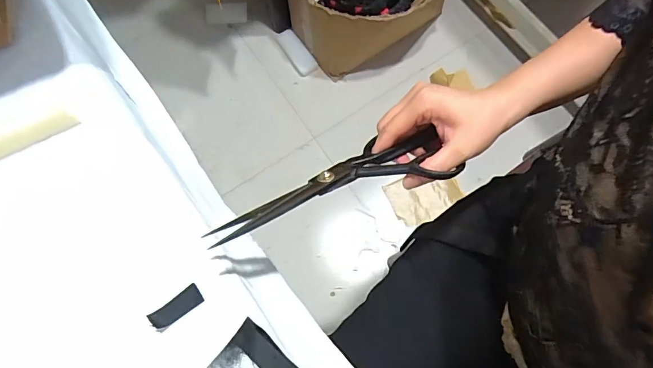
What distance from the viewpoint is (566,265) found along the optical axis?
28.5cm

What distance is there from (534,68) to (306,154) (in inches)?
32.73

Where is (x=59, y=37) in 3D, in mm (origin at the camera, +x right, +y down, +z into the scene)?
(-288, -158, 455)

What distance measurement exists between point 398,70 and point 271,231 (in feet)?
2.009

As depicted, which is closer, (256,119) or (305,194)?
(305,194)

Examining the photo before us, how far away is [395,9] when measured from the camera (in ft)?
3.340

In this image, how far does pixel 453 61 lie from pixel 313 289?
0.739 m

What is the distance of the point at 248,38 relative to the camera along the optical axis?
129.4 centimetres

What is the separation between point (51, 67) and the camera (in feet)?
1.469

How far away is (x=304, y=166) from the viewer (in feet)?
3.817

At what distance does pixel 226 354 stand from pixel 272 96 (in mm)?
965

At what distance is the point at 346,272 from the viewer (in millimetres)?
1076

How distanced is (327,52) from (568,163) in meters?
0.958

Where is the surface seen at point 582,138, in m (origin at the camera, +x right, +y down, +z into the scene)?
(0.181, -0.032, 0.286)

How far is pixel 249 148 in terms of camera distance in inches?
47.08

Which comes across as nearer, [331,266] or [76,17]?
[76,17]

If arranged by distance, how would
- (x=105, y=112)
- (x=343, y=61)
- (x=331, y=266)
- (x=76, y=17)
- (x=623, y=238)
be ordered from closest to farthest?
(x=623, y=238), (x=105, y=112), (x=76, y=17), (x=331, y=266), (x=343, y=61)

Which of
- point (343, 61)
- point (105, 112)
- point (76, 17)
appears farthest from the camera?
point (343, 61)

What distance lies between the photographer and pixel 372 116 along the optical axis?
46.77 inches

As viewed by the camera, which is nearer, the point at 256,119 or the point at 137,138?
the point at 137,138

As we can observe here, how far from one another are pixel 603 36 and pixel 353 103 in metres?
0.854

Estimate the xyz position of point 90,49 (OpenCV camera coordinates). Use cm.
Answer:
(-27.0, -15.4, 48.3)

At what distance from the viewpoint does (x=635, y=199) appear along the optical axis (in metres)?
0.234
